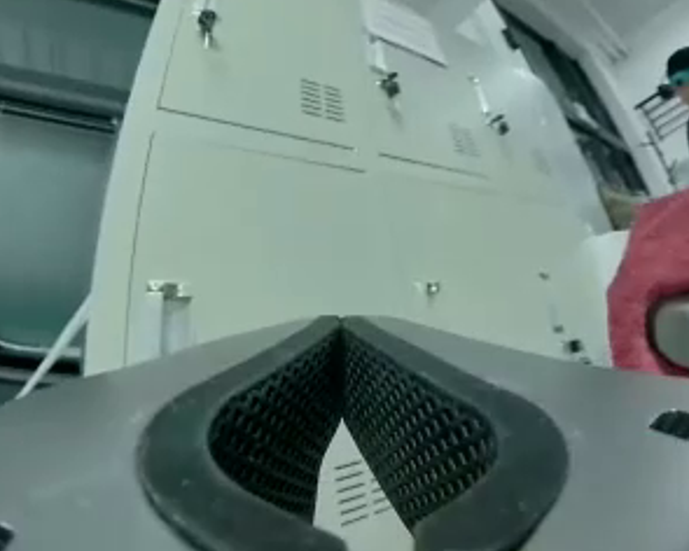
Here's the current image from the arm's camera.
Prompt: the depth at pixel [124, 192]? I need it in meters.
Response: 0.286

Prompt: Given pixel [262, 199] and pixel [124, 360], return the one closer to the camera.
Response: pixel [124, 360]

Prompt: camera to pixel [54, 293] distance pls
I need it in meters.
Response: 0.954

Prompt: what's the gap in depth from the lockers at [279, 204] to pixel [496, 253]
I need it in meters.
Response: 0.176

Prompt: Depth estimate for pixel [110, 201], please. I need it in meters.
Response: 0.278

